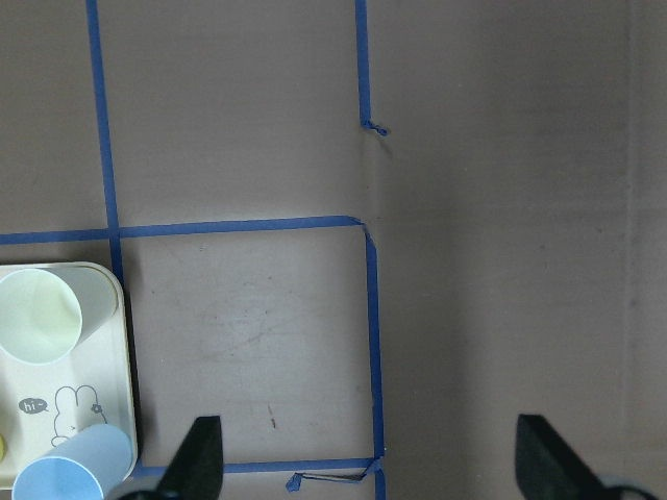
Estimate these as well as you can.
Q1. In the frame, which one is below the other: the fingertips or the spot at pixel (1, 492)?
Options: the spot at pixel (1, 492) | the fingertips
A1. the spot at pixel (1, 492)

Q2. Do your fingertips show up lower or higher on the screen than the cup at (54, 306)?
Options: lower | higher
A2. lower

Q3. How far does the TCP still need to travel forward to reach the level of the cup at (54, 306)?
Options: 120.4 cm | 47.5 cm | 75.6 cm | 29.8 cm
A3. 29.8 cm

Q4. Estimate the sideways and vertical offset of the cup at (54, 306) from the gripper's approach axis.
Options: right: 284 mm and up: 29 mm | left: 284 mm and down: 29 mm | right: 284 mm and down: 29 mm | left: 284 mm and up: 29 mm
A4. left: 284 mm and down: 29 mm

